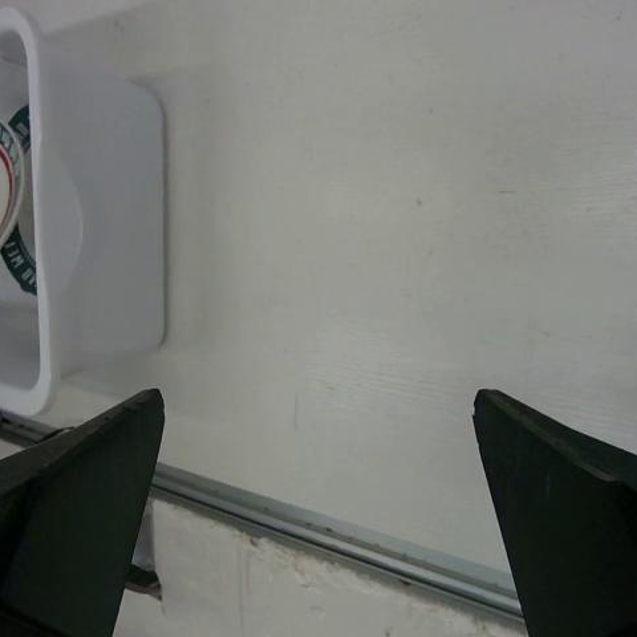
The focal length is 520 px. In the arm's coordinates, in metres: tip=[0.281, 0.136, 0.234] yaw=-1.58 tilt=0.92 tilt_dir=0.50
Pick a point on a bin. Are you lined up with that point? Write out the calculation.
Bin: pixel (104, 199)
Spot straight below the gripper: (513, 331)
Offset right in the image ≈ -0.312 m
Offset up in the image ≈ 0.107 m
Image right, in the arm's axes = (cos(yaw), sin(yaw)) = (cos(-1.58), sin(-1.58)) = (-0.009, -1.000)
Image up, in the arm's axes = (-sin(yaw), cos(yaw)) = (1.000, -0.009)
Move = offset right × image right + offset up × image up = -0.312 × (-0.009, -1.000) + 0.107 × (1.000, -0.009) = (0.110, 0.311) m
Target = tip + move = (0.281, 0.136) + (0.110, 0.311) = (0.391, 0.447) m
Distance to move = √(0.110² + 0.311²) = 0.330 m
Lined up (within 0.02 m)? 0.330 ≥ 0.02, so no
